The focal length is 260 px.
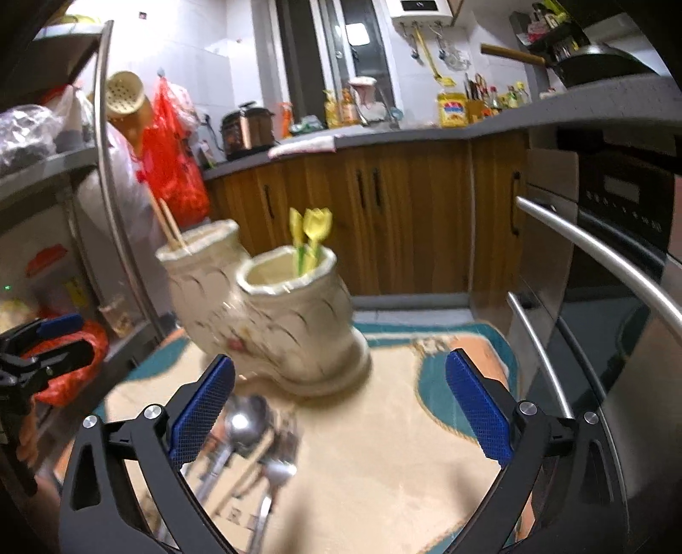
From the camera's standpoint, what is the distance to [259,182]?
1.04 metres

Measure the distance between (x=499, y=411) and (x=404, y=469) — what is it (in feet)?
0.40

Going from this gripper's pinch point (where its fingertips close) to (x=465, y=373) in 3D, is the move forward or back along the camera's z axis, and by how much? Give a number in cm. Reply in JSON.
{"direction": "back", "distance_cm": 3.9}

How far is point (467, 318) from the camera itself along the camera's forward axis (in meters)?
1.06

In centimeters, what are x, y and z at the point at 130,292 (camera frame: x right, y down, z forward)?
(-49.2, 2.4, 46.7)

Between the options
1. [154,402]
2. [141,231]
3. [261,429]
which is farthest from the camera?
[141,231]

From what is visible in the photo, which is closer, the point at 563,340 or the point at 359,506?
the point at 359,506

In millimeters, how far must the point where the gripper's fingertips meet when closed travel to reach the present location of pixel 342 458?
101

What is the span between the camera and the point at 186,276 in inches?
7.36

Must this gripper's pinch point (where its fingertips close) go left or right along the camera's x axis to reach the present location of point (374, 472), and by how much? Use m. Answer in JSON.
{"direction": "right", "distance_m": 0.022}

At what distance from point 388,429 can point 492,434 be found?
0.14 m

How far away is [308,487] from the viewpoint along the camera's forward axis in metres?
0.14

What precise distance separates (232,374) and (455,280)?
1108 millimetres

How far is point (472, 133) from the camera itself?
0.66m

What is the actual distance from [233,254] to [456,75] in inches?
62.26

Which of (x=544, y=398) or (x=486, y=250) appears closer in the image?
(x=544, y=398)

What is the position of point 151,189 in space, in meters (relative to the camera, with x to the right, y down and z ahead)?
(-0.654, -0.318, 0.691)

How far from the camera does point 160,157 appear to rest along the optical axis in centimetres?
70.4

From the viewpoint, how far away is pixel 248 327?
196 mm

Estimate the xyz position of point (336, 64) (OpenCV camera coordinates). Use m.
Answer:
(-0.029, -1.425, 1.281)

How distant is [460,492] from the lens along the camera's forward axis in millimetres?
118

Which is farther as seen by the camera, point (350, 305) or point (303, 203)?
point (303, 203)

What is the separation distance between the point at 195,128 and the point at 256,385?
108.0 cm

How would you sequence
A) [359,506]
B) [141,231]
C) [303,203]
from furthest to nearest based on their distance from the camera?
[303,203] → [141,231] → [359,506]

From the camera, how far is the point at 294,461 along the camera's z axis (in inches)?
6.49

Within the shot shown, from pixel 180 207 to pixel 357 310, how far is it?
2.965 ft

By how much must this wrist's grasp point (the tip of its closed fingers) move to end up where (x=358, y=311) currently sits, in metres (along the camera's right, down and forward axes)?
(0.080, 0.105, 1.122)
